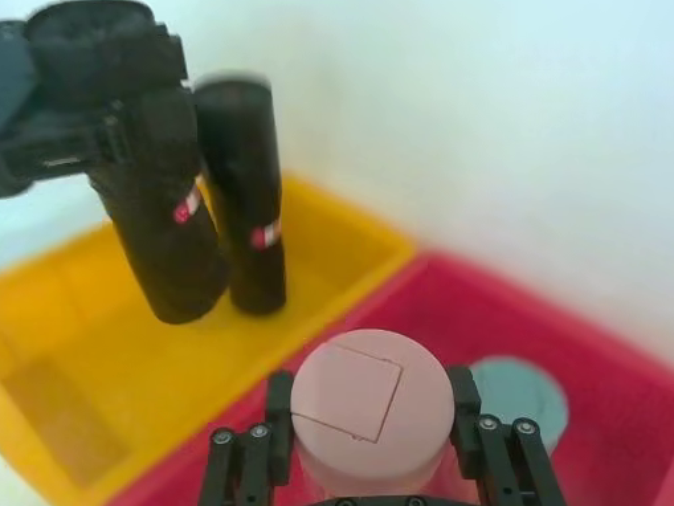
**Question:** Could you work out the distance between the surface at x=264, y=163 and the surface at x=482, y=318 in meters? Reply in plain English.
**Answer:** Roughly 0.159 meters.

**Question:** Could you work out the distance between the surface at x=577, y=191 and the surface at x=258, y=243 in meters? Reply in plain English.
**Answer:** Roughly 0.190 meters.

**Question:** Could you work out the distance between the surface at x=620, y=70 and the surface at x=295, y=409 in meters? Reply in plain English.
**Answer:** Roughly 0.206 meters.

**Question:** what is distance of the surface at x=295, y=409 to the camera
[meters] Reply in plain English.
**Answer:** Close to 0.144 meters.

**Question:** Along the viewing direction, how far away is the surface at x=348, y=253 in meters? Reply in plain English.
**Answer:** Somewhere near 0.377 meters.

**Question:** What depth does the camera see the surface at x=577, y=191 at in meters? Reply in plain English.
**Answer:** Roughly 0.269 meters from the viewpoint.

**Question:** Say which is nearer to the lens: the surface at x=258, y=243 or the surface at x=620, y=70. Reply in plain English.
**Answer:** The surface at x=620, y=70.

